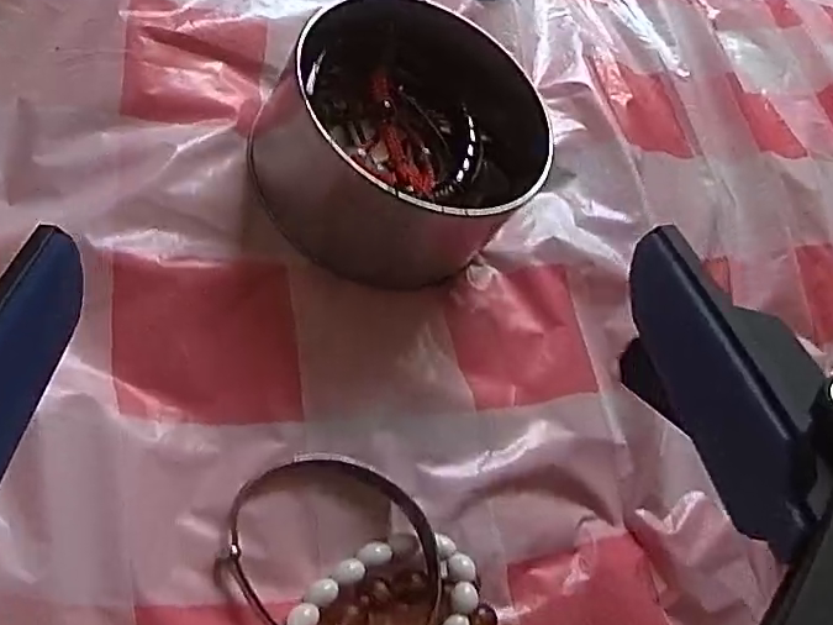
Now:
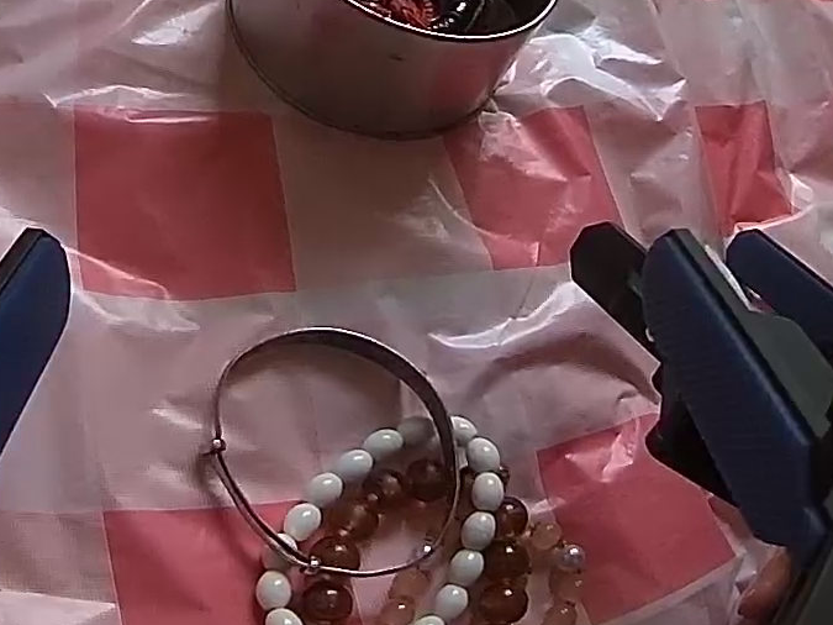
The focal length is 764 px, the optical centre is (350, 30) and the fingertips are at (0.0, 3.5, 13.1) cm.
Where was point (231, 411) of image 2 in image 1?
[246, 524]
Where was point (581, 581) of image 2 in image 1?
out of view
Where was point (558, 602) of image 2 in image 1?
out of view
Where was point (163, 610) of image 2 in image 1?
out of view
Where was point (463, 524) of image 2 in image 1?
[442, 624]
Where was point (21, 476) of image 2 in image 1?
[63, 570]
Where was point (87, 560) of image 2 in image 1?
out of view
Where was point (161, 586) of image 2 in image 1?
out of view
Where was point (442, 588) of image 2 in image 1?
out of view
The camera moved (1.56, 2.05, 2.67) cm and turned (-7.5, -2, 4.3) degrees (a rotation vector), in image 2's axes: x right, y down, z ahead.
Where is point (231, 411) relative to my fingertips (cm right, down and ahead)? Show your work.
In image 1: (246, 524)
Lens distortion: significant, but it mostly cancels in the depth
Without the rotation = (246, 524) rotated by (7.5, 2, -4.3) degrees = (310, 396)
Disparity in x = 310 - 231 = 79 px
Pixels from centre = 310 - 350 = -40 px
Depth = (focal length * move right - pixels from centre * move ahead) / disparity = (764 * 1.56 - (-40) * 2.67) / 79 = (1191.84 - (-106.8)) / 79 = 1298.64 / 79 = 16.4 cm
Right of the camera ≈ -2.8 cm
Down from the camera ≈ 9.0 cm
Offset = (right, down, depth) - fingertips = (-2.8, 9.0, 16.4) - (0.0, 3.5, 13.1) = (-2.8, 5.5, 3.3) cm
Would the fingertips close on that exact spot? no
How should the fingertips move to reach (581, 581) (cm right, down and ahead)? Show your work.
In image 1: out of view, so can't triangulate
Estimated depth ≈ 14.9 cm
Right of the camera ≈ 5.8 cm
Down from the camera ≈ 13.9 cm
Offset = (right, down, depth) - fingertips = (5.8, 13.9, 14.9) - (0.0, 3.5, 13.1) = (5.8, 10.4, 1.8) cm
Would the fingertips close on that exact spot? no
